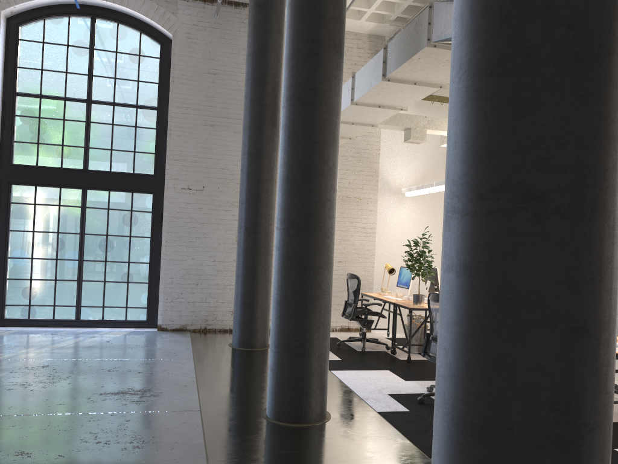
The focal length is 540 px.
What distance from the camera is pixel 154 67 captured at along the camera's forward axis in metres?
8.80

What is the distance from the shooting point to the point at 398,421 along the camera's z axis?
4.66m

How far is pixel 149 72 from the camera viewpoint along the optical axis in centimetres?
878

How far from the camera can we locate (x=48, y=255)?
8441mm

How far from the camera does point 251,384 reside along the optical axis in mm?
5632

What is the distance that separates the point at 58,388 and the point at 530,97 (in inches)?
200

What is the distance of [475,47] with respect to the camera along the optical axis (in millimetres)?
1604

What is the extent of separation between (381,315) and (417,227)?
8.04ft

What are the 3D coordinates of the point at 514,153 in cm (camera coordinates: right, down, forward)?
(58, -24, 150)

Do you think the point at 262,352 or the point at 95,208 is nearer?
the point at 262,352

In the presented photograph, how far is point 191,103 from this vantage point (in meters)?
8.64

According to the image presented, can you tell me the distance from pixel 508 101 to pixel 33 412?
447 centimetres

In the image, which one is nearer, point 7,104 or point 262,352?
point 262,352

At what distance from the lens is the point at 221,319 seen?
28.8ft

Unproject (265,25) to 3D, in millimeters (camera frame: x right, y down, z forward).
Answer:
(-604, -2998, 7485)

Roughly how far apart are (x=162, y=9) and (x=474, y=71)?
8.11m

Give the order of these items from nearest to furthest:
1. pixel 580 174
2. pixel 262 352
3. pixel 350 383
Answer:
pixel 580 174, pixel 350 383, pixel 262 352

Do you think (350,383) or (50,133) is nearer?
(350,383)

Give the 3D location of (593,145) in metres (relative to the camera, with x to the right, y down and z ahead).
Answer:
(0.78, -0.26, 1.48)

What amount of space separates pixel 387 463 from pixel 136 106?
23.2 feet

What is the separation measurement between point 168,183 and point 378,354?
13.8 feet

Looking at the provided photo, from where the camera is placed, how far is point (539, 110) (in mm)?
1480

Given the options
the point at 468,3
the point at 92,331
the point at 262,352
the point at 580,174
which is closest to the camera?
the point at 580,174
